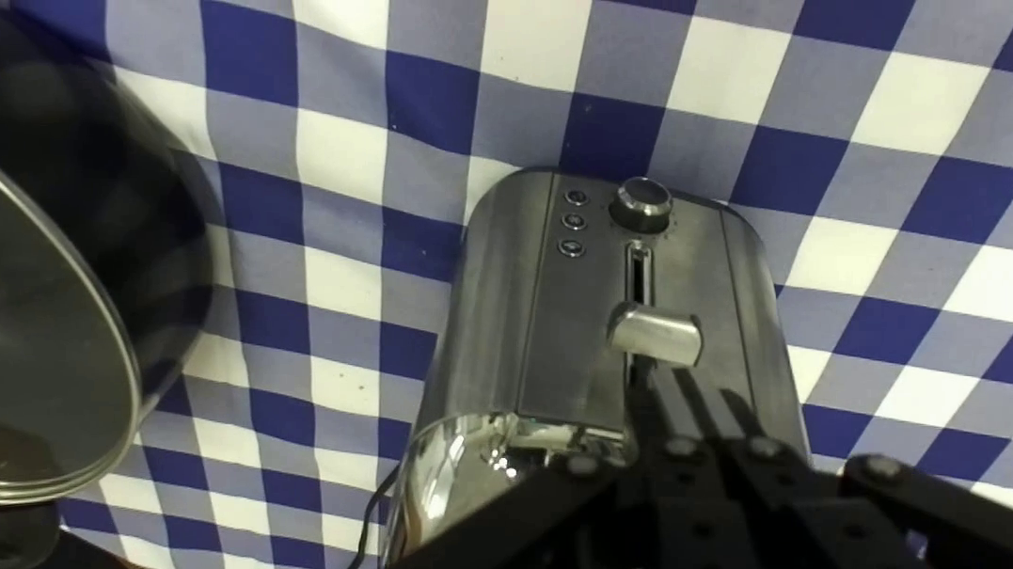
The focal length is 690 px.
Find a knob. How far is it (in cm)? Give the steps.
Position in the image: (643, 201)
Edge pixels: (615, 193), (670, 219)
Apparent size = sqrt((670 - 615)^2 + (219 - 193)^2) = 61 px
True size: about 2.6 cm
Depth = focal length * true size / apparent size = 690 * 2.6 / 61 = 29.4 cm
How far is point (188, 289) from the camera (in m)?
0.360
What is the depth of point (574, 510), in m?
0.108
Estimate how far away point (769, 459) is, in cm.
12.6
